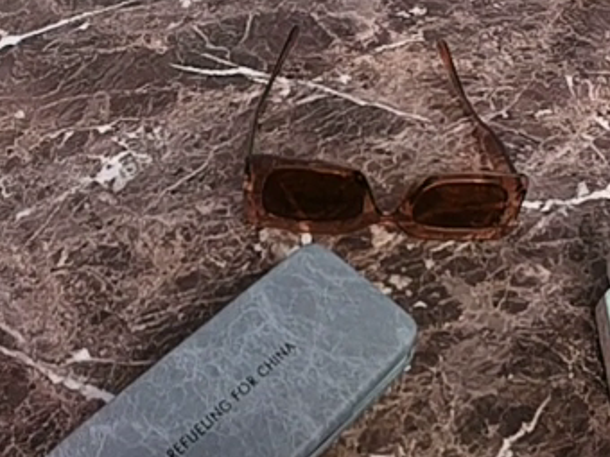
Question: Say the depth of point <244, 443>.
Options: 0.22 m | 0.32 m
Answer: 0.22 m

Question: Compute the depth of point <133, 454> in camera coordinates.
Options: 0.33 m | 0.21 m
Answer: 0.21 m

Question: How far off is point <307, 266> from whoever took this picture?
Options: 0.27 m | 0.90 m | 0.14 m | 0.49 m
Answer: 0.27 m

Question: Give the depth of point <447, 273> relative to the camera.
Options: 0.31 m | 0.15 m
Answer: 0.31 m

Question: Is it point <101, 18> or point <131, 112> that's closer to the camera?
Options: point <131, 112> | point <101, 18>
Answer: point <131, 112>

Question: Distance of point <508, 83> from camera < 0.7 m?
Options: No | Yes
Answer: Yes

